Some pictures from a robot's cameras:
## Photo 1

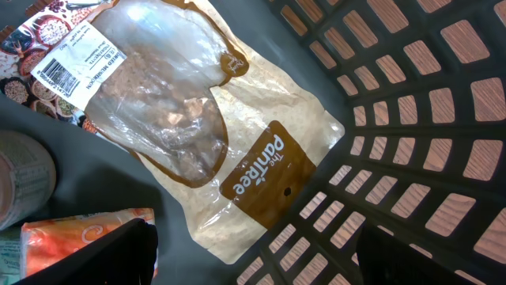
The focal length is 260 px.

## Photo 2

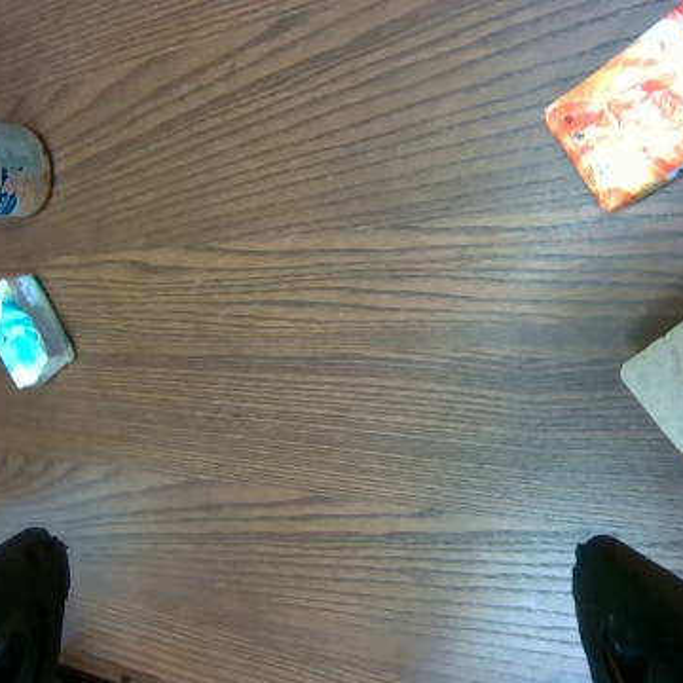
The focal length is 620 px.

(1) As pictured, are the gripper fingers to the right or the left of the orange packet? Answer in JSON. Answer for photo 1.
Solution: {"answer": "right"}
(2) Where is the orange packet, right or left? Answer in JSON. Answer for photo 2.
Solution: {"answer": "right"}
